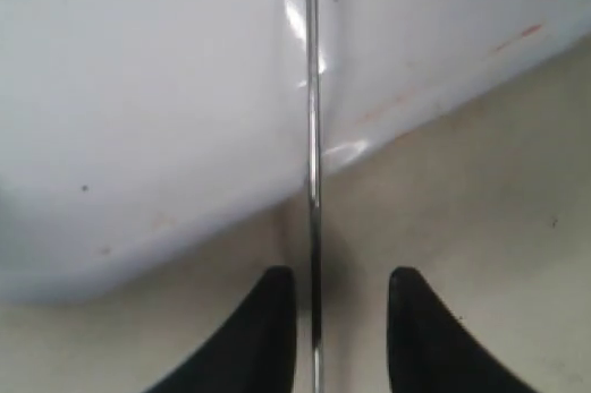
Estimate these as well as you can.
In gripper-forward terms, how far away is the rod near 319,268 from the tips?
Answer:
Around 1.5 centimeters forward.
